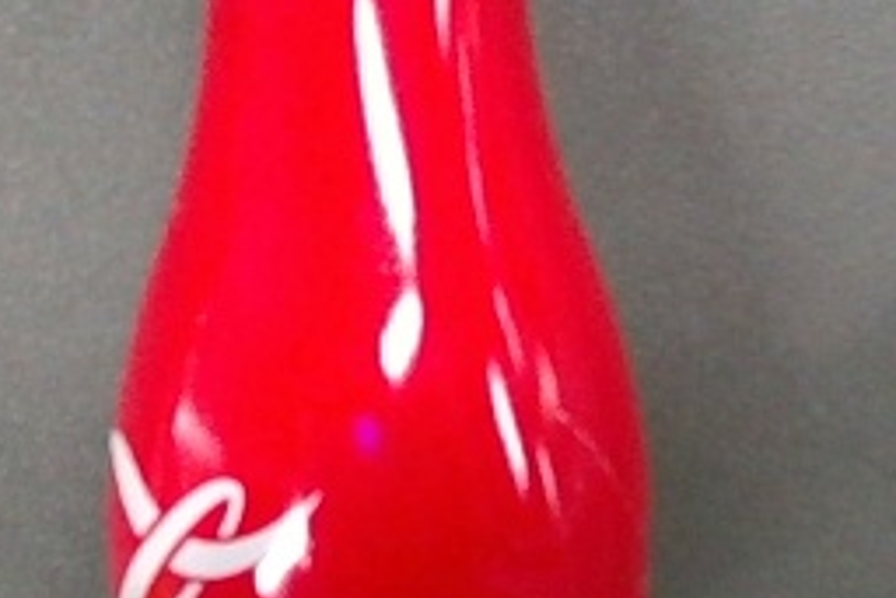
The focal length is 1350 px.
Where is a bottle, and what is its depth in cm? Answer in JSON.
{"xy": [376, 449], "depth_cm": 10.1}
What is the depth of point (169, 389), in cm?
10.6
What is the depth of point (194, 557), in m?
0.104
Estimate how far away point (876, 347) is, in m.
0.155
